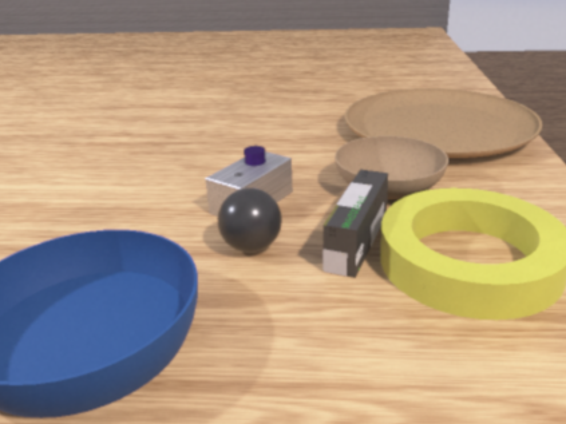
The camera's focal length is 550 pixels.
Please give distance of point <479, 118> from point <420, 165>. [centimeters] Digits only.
15.6
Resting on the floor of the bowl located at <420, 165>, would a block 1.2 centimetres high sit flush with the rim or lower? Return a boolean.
true
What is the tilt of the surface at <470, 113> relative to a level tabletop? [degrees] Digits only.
2
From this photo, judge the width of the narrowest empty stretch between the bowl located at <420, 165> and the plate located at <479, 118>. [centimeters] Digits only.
0.7
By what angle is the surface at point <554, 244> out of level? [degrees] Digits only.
0
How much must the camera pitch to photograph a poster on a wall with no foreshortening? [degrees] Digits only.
29
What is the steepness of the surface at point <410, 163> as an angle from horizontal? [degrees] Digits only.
41
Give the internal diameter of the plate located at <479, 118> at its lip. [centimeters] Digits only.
18.5
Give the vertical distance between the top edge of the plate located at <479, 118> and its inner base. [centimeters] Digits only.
1.3
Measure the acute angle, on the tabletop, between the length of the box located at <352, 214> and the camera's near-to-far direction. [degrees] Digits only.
24
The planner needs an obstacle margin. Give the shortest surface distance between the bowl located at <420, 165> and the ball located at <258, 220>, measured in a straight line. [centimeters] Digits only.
6.9
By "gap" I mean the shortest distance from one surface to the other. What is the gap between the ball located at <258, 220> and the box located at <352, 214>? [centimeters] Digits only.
3.4
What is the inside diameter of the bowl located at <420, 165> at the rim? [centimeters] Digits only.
8.6
